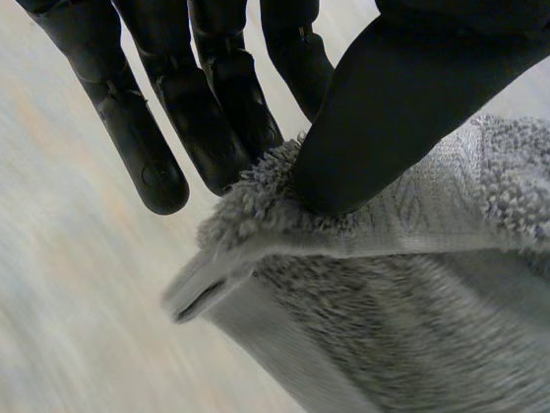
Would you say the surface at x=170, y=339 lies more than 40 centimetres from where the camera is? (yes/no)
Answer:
Yes
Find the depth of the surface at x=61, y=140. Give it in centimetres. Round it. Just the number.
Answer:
50
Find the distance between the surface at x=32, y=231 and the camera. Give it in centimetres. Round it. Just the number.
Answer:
48
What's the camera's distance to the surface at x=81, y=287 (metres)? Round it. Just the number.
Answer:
0.49
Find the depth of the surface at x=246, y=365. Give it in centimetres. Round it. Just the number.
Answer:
52
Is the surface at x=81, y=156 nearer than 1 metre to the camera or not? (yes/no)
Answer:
Yes
